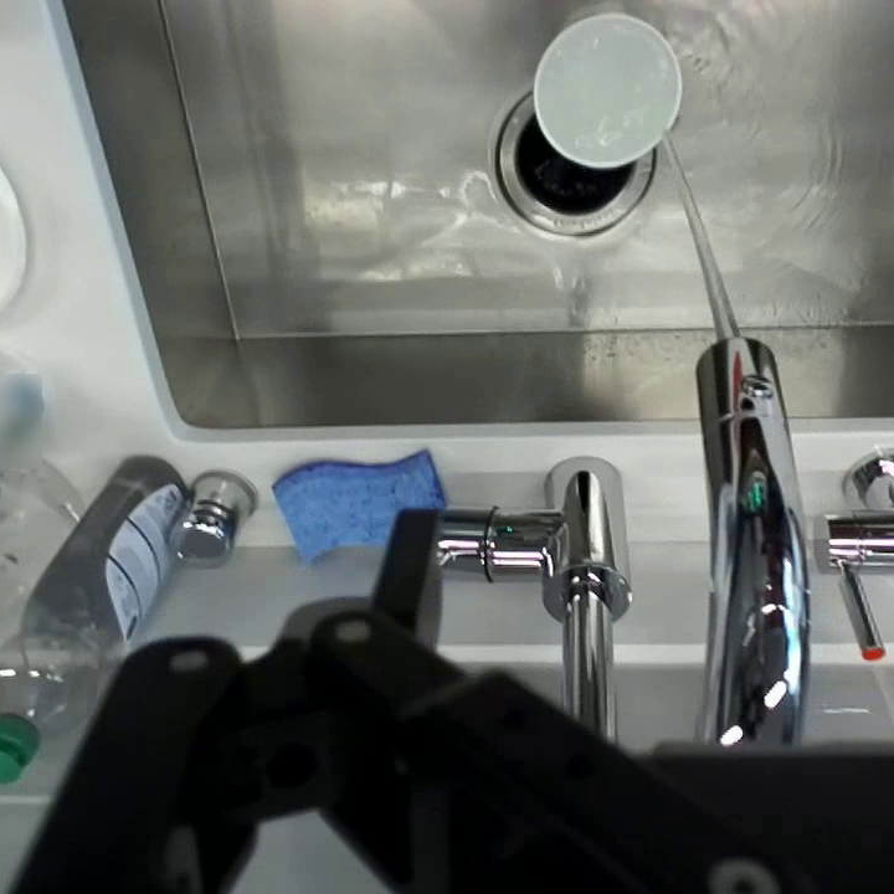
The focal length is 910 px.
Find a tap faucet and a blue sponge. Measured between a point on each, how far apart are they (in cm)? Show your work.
Tap faucet: pixel (755, 666), depth ≈ 24.9 cm
Blue sponge: pixel (340, 498), depth ≈ 61.7 cm
Gap across the image ≈ 18.4 cm
Depth gap = 61.7 − 24.9 = 36.8 cm
Straight-line distance = √(gap across the image² + depth gap²) = √(18.4² + 36.8²) = 41.1 cm
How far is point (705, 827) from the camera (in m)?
0.074
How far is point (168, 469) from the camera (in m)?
0.625
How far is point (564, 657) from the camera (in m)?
0.504
